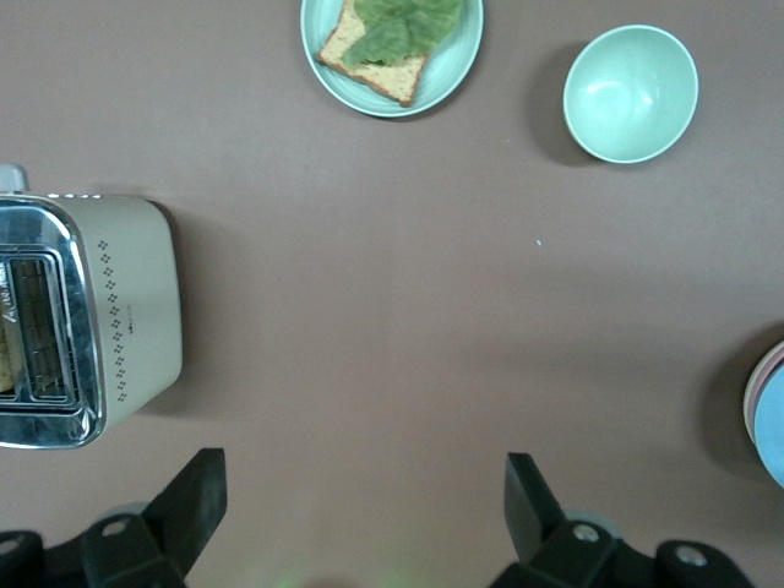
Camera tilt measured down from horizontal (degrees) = 79
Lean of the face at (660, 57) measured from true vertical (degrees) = 33
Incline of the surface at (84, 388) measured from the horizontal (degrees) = 6
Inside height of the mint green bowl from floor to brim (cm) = 4.1
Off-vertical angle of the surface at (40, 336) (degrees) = 71
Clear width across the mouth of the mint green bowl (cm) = 12.3
